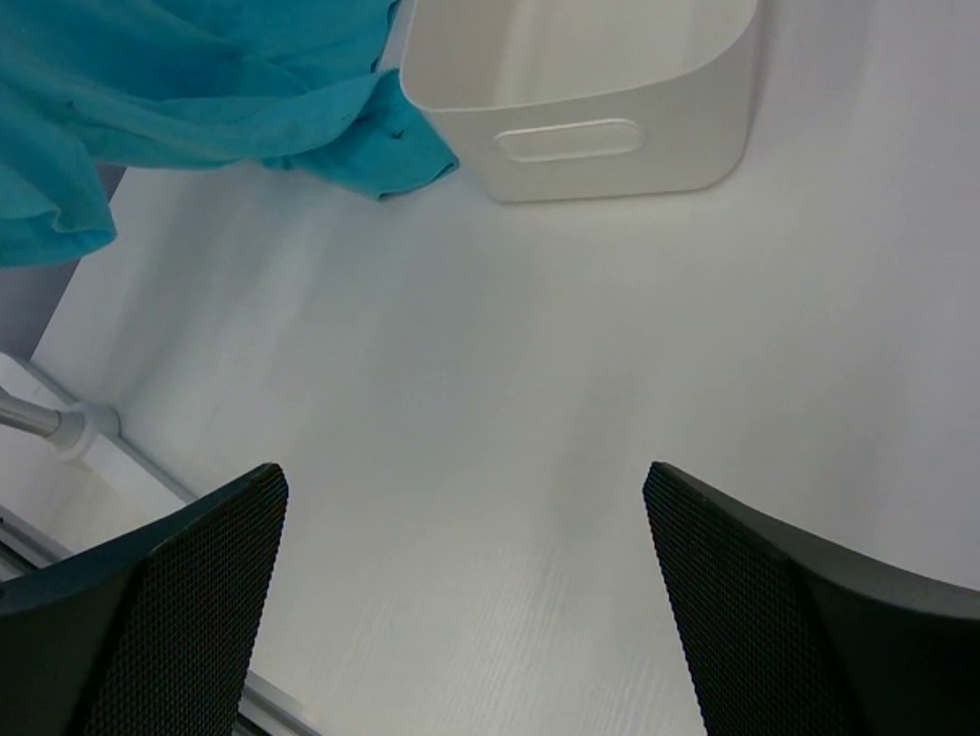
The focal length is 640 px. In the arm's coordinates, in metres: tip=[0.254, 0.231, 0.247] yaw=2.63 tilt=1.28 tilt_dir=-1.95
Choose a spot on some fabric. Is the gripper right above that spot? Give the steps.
Fabric: pixel (344, 120)
Where the gripper would land: (646, 574)
Gap right in the image ≈ -0.189 m
Gap up in the image ≈ 0.359 m
Image right, in the arm's axes = (cos(yaw), sin(yaw)) = (cos(2.63), sin(2.63)) = (-0.872, 0.490)
Image up, in the arm's axes = (-sin(yaw), cos(yaw)) = (-0.490, -0.872)
Move = gap right · image right + gap up · image up = -0.189 · (-0.872, 0.490) + 0.359 · (-0.490, -0.872) = (-0.011, -0.406) m
Goal = tip + move = (0.254, 0.231) + (-0.011, -0.406) = (0.243, -0.175) m
Distance to move = √((-0.011)² + (-0.406)²) = 0.406 m
Lined up (within 0.02 m)? 0.406 ≥ 0.02, so no
